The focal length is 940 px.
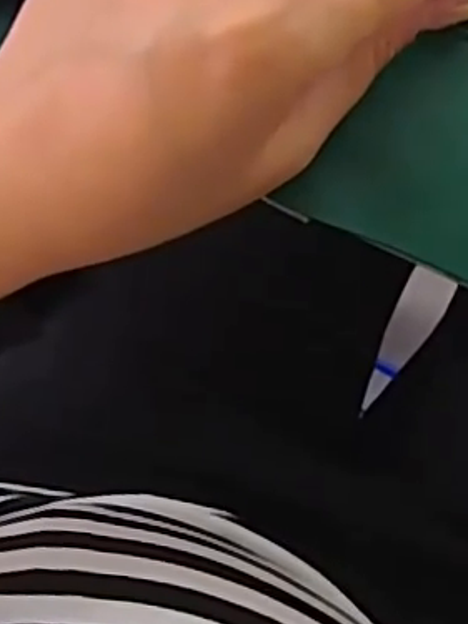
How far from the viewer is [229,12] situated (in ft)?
0.591

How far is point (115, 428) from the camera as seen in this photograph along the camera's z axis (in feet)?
1.456

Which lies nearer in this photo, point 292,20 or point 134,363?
point 292,20

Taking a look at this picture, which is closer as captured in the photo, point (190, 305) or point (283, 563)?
point (283, 563)

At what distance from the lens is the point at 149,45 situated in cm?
18.8

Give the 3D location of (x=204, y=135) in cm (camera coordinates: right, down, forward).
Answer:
(-0.6, -3.7, 19.2)

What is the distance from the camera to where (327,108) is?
0.223 m

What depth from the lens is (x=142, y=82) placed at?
190 millimetres

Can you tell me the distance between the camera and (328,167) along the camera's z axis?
0.253 m

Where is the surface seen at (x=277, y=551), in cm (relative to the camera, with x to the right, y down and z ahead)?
(1.7, 9.4, 37.4)

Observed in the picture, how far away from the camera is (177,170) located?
199mm

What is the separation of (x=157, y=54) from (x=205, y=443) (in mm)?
299

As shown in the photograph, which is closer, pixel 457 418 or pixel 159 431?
pixel 159 431

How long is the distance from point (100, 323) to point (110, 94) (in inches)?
9.90

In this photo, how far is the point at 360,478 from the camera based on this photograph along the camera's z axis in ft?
1.603

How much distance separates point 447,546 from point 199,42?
0.365 m

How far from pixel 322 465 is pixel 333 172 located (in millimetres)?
261

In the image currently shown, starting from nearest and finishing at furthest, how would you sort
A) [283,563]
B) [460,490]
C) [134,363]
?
[283,563], [134,363], [460,490]

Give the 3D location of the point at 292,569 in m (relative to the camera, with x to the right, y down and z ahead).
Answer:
(0.023, 0.099, 0.366)

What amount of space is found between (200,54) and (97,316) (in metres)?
0.266

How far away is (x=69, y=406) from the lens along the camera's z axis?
1.466 ft

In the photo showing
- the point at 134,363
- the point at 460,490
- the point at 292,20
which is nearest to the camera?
the point at 292,20

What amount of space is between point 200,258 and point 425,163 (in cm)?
21.3
